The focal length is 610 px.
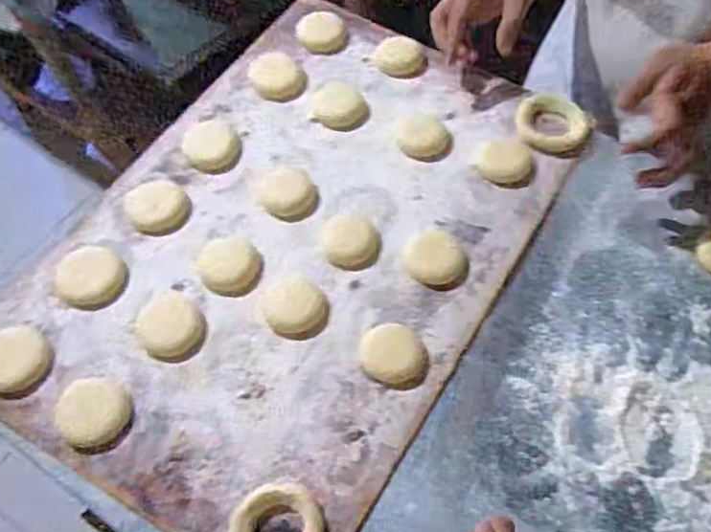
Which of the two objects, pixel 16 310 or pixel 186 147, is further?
pixel 186 147

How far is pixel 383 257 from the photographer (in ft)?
2.036

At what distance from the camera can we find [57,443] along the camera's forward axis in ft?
1.822

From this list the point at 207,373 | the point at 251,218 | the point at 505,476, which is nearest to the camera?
the point at 505,476

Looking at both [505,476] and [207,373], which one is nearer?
[505,476]

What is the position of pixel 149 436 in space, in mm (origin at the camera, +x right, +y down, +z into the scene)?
(-177, 150, 544)

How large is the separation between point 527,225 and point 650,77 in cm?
18.7

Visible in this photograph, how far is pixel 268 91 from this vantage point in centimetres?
75.1

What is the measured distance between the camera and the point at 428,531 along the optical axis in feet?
1.597

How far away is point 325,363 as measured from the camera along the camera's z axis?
56.4 cm

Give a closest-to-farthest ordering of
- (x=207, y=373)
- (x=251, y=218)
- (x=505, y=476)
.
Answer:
(x=505, y=476) < (x=207, y=373) < (x=251, y=218)

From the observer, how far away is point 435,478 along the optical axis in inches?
19.98

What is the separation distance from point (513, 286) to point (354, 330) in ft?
0.554

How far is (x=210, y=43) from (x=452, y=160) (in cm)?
126.2

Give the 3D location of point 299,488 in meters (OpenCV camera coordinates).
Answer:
(-0.046, 0.186, 0.502)

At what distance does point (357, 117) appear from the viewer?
72.7 cm

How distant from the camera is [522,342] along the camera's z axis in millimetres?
573

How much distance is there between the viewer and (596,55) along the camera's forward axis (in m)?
0.739

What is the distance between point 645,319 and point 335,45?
505 millimetres

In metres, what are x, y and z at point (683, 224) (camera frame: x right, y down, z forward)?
(0.353, -0.045, 0.620)

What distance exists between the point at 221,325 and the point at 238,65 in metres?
0.354

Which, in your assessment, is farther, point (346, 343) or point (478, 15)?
point (478, 15)

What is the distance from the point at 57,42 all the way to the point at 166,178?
3.694ft
